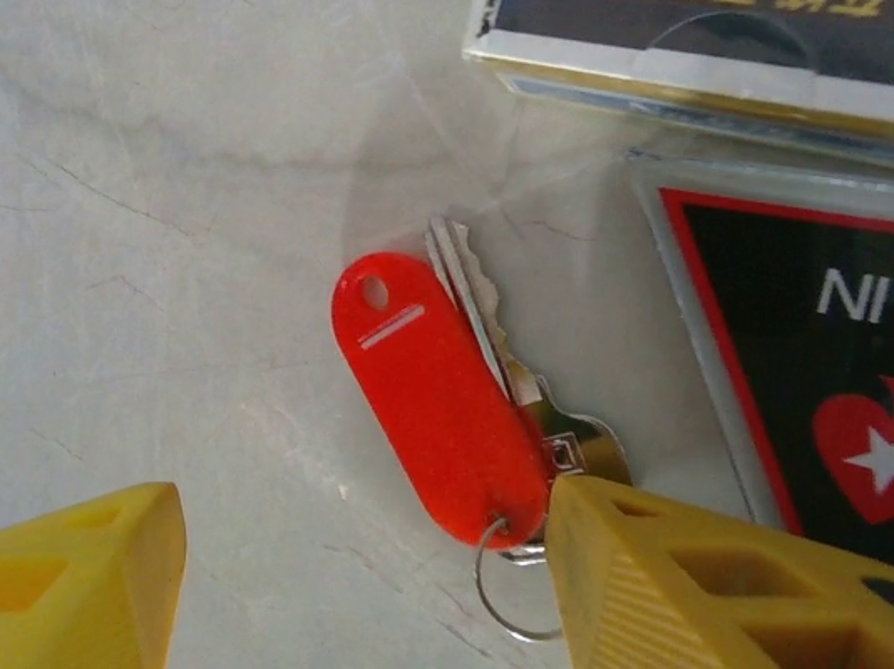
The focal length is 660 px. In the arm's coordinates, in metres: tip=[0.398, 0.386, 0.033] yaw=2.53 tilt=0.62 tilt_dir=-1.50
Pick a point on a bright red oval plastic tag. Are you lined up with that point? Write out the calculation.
Bright red oval plastic tag: pixel (432, 398)
Where the gripper would land, going straight down: (405, 483)
Offset right in the image ≈ 0.007 m
Offset up in the image ≈ 0.016 m
Image right, in the arm's axes = (cos(yaw), sin(yaw)) = (cos(2.53), sin(2.53)) = (-0.819, 0.574)
Image up, in the arm's axes = (-sin(yaw), cos(yaw)) = (-0.574, -0.819)
Move = offset right · image right + offset up · image up = 0.007 · (-0.819, 0.574) + 0.016 · (-0.574, -0.819) = (-0.015, -0.009) m
Goal = tip + move = (0.398, 0.386) + (-0.015, -0.009) = (0.383, 0.377) m
Distance to move = √((-0.015)² + (-0.009)²) = 0.017 m
Lined up (within 0.02 m)? 0.017 < 0.02, so yes
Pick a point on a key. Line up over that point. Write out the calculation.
Key: pixel (486, 306)
Where the gripper would land, going straight down: (405, 483)
Offset right in the image ≈ 0.015 m
Offset up in the image ≈ 0.030 m
Image right, in the arm's axes = (cos(yaw), sin(yaw)) = (cos(2.53), sin(2.53)) = (-0.819, 0.574)
Image up, in the arm's axes = (-sin(yaw), cos(yaw)) = (-0.574, -0.819)
Move = offset right · image right + offset up · image up = 0.015 · (-0.819, 0.574) + 0.030 · (-0.574, -0.819) = (-0.030, -0.016) m
Goal = tip + move = (0.398, 0.386) + (-0.030, -0.016) = (0.368, 0.370) m
Distance to move = √((-0.030)² + (-0.016)²) = 0.034 m
Lined up before the move (within 0.02 m)? 0.034 ≥ 0.02, so no
